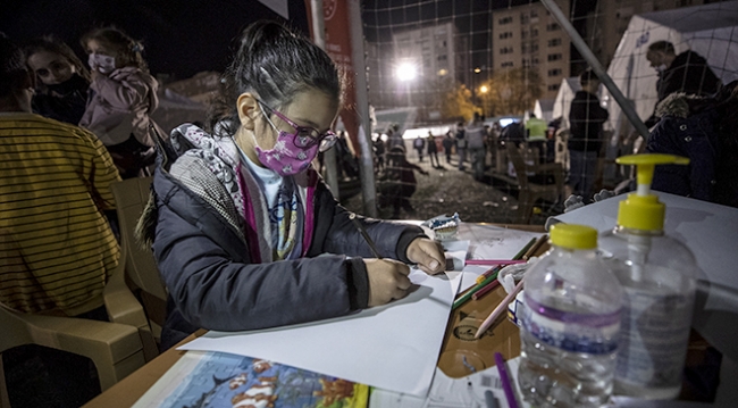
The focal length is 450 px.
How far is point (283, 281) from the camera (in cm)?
52.0
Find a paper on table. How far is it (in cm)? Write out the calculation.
Position in the image: (360, 340)
Opposite edges: (185, 349), (444, 329)
Size in the image = √((444 − 185)² + (349 − 329)²) = 260 px
True size ≈ 28.0 cm
Depth = focal length × true size / size in the image = 450 × 28.0 / 260 = 48.5 cm
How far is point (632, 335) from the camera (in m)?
0.362
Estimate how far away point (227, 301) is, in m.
0.510
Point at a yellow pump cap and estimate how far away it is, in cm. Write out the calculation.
Position in the image: (643, 198)
Opposite edges: (637, 229), (654, 153)
Size in the image = √((654 − 637)² + (229 − 153)²) = 78 px
True size ≈ 6.0 cm
Depth = focal length × true size / size in the image = 450 × 6.0 / 78 = 34.6 cm
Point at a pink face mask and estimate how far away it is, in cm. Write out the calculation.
Position in the image: (293, 147)
Opposite edges: (258, 156), (335, 136)
Size in the image = √((335 − 258)² + (156 − 136)²) = 80 px
True size ≈ 12.4 cm
Depth = focal length × true size / size in the image = 450 × 12.4 / 80 = 69.8 cm
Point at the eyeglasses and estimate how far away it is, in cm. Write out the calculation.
Position in the image: (305, 133)
Opposite edges: (258, 101), (332, 147)
Size in the image = √((332 − 258)² + (147 − 101)²) = 87 px
True size ≈ 13.3 cm
Depth = focal length × true size / size in the image = 450 × 13.3 / 87 = 68.8 cm
